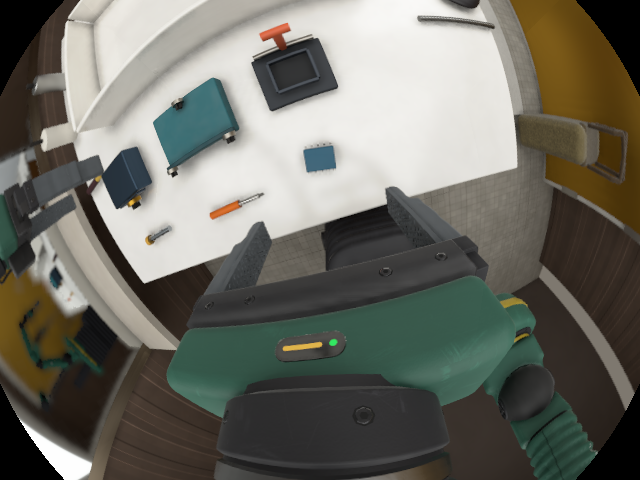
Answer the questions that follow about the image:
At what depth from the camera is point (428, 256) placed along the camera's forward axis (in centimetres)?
6.7

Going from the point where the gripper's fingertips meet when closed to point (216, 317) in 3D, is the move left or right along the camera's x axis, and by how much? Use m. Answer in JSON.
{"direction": "left", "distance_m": 0.044}

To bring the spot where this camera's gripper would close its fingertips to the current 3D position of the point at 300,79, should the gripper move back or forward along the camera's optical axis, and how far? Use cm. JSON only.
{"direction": "forward", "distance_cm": 10.6}

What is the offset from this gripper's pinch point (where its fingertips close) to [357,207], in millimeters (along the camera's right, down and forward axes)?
(73, -47, 249)

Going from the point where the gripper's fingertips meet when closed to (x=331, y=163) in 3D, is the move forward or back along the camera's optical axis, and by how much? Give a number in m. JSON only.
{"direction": "forward", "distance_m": 0.188}

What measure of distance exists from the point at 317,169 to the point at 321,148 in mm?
41

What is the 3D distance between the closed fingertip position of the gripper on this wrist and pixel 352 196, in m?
0.255

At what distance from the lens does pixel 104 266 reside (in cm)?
50.3

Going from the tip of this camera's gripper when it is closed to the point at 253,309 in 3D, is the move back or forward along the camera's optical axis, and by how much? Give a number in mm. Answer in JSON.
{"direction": "back", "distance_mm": 115}

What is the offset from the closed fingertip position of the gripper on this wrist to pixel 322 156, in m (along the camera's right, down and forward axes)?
(0.000, -0.131, 0.181)

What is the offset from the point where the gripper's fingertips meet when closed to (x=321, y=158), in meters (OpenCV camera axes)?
(-0.002, -0.128, 0.183)

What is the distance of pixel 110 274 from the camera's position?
1.708 feet

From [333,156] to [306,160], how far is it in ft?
0.164

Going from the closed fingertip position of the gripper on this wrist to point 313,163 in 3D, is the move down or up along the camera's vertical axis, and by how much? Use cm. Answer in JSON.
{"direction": "up", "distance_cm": 12.0}

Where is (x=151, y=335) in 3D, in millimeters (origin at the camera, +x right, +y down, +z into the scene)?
(-796, 451, 702)

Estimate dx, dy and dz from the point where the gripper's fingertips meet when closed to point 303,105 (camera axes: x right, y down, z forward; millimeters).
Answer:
(-35, -226, 148)

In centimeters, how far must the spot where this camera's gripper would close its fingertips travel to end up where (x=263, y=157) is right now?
26.9

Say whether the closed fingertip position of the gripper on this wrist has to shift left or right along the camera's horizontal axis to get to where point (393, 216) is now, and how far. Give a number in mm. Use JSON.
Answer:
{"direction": "right", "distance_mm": 56}

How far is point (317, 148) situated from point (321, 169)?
0.040 meters

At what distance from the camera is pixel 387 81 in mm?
303
